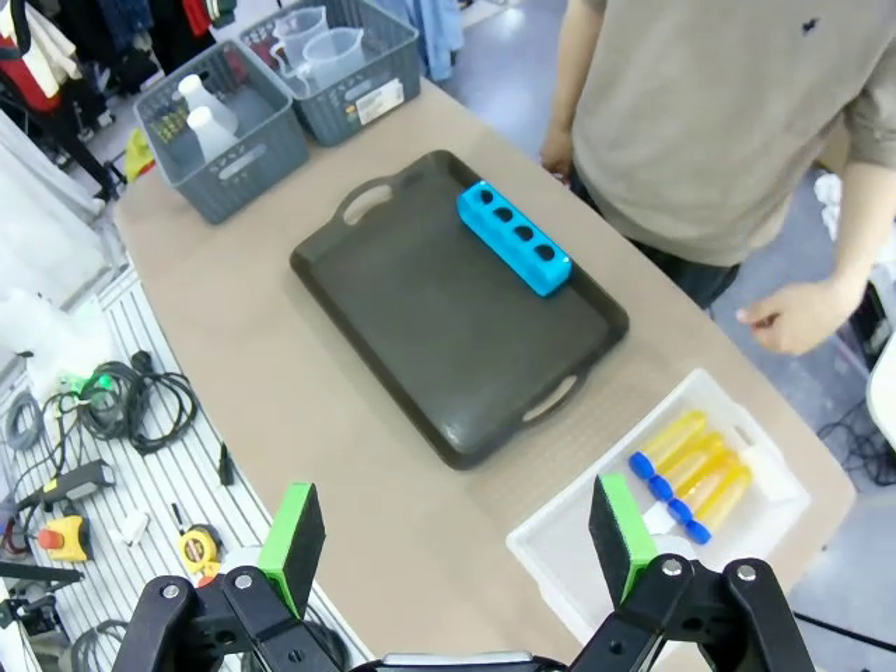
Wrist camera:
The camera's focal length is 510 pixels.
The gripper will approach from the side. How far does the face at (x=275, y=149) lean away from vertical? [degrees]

about 4 degrees

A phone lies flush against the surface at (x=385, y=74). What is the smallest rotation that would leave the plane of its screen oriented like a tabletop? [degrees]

about 85 degrees

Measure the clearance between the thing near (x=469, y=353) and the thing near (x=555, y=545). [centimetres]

about 7.6 cm

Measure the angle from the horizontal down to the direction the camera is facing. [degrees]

about 68 degrees

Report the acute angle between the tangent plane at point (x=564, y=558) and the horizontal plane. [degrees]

about 1 degree

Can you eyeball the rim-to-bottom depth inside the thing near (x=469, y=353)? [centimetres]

about 2.3 cm

